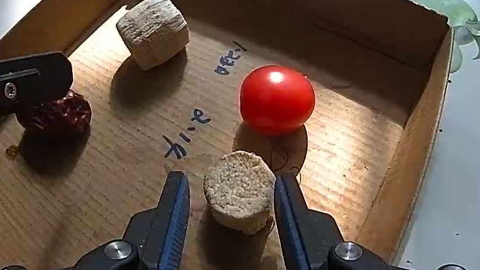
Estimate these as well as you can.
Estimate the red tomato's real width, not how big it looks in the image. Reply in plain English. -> 1.2 in, roughly.
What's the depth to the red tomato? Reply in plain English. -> I'd say 5.6 in.
